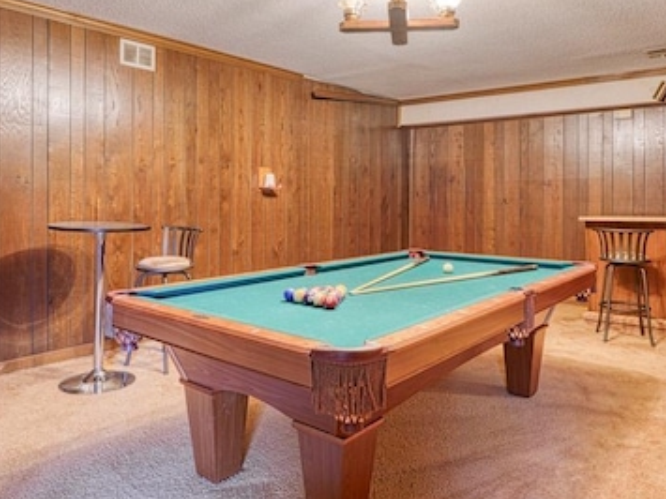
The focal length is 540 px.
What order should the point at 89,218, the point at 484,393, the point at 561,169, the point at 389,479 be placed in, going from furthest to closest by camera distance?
the point at 561,169 → the point at 89,218 → the point at 484,393 → the point at 389,479

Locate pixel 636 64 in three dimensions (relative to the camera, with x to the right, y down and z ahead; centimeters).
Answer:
(267, -163, 460)

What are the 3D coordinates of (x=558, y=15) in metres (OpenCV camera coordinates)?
(1.46, -1.52, 3.36)

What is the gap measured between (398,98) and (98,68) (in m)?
3.55

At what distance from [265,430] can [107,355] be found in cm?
167

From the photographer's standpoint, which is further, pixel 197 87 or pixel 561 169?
pixel 561 169

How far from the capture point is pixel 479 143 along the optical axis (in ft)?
19.4

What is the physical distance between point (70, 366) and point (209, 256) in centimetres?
134

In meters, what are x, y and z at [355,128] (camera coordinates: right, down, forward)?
(0.24, -1.33, 5.74)

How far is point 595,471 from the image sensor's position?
83.8 inches

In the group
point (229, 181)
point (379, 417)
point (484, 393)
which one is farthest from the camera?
point (229, 181)

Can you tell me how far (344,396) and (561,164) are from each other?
15.9 feet

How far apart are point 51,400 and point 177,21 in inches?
96.2

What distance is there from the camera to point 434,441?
2368mm

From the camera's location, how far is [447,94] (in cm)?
593

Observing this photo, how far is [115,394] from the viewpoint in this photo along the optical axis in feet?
9.68

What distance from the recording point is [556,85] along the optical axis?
5261mm

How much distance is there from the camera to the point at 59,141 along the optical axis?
3.42m

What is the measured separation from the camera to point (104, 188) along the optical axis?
12.1 feet

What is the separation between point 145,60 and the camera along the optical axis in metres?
3.82

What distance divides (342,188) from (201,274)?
6.20 ft

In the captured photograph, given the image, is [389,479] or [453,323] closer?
[453,323]

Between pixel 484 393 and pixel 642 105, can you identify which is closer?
pixel 484 393
